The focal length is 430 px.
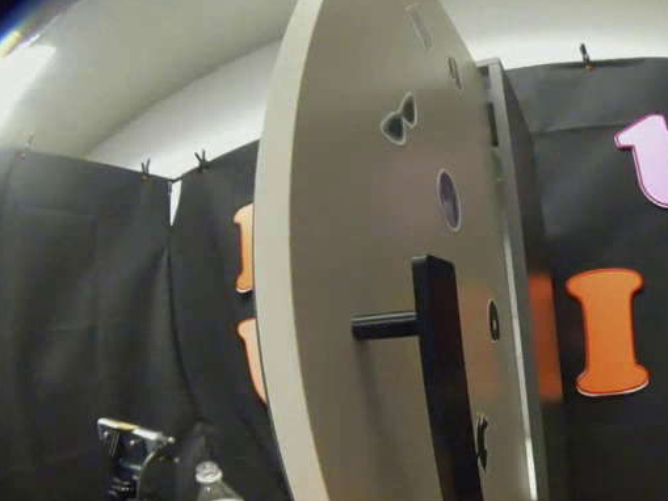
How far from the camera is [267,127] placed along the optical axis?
0.506ft

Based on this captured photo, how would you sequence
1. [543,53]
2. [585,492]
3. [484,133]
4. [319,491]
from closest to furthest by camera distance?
[319,491] < [484,133] < [585,492] < [543,53]

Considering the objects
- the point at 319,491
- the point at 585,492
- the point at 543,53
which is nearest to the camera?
the point at 319,491

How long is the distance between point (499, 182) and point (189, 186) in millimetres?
992

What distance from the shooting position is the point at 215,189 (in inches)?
46.07

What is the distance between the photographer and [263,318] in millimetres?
135

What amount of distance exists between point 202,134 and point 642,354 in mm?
1528

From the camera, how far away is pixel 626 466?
0.60 metres

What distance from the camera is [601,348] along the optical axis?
69.4cm

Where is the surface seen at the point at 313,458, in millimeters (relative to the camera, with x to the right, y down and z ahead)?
(-11, 71, 117)

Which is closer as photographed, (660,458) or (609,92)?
(660,458)

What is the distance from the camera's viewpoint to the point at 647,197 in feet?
2.35

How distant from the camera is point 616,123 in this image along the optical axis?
794 mm

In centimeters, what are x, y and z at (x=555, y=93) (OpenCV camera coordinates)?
(49.6, -48.1, 89.2)

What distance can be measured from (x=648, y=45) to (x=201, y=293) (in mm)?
1458

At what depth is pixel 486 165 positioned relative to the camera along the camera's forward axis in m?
0.42

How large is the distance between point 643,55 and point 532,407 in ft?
3.79

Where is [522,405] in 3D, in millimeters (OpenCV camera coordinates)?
(192, 183, 374)

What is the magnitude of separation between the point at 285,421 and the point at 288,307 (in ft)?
0.13

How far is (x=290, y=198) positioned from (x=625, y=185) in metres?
0.89

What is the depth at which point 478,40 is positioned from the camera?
1.12 m

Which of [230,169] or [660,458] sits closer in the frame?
[660,458]
